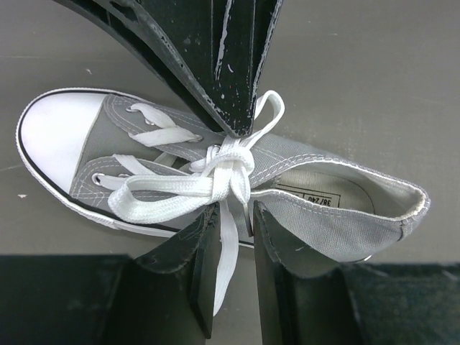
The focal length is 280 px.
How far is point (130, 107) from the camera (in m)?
0.17
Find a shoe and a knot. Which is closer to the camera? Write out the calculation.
Shoe: pixel (130, 162), depth ≈ 16.7 cm
Knot: pixel (227, 163), depth ≈ 13.8 cm
Depths: 13.8 < 16.7
Answer: knot
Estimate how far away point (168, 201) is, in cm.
13.0
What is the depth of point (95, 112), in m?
0.18
